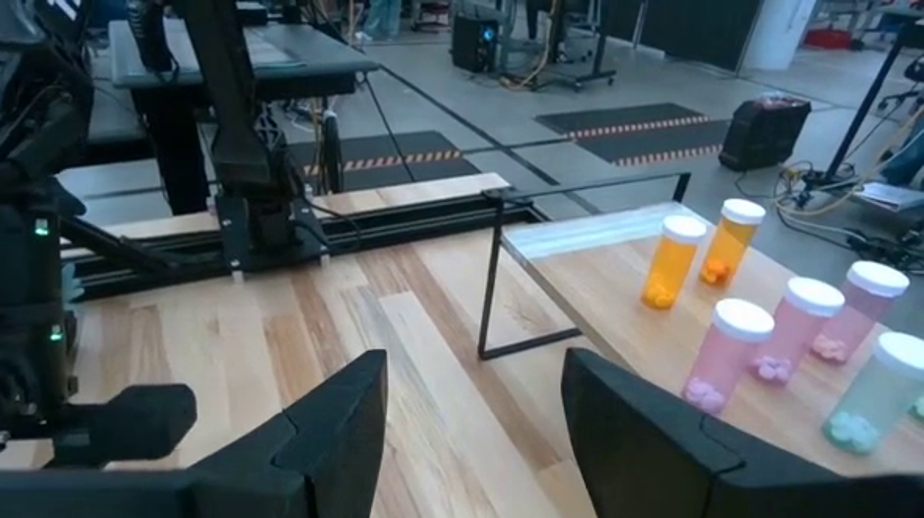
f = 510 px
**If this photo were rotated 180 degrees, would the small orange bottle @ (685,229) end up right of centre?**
No

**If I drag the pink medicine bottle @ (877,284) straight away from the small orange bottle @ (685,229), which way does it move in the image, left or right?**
Right

